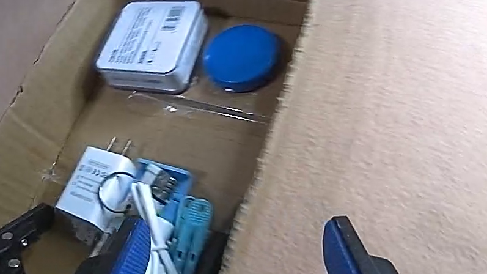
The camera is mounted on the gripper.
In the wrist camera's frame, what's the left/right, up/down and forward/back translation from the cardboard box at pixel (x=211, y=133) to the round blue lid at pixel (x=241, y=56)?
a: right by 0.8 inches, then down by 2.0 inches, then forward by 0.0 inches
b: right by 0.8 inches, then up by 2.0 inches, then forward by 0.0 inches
b: right by 0.8 inches, then up by 2.0 inches, then forward by 0.0 inches
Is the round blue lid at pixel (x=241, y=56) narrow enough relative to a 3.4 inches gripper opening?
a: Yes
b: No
a: Yes
